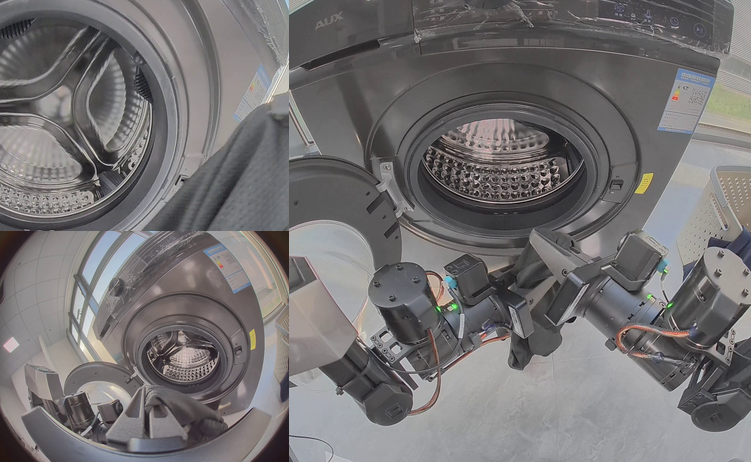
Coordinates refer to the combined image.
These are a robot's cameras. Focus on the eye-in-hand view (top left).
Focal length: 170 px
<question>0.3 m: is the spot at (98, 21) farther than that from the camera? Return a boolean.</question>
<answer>false</answer>
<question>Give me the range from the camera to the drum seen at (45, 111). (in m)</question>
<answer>~0.421 m</answer>
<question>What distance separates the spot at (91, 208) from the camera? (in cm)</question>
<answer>~29.1 cm</answer>
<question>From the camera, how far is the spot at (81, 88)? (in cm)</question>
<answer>~43.9 cm</answer>
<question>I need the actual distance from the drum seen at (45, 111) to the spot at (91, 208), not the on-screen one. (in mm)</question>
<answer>~260 mm</answer>
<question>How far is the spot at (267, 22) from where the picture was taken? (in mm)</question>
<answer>~228 mm</answer>
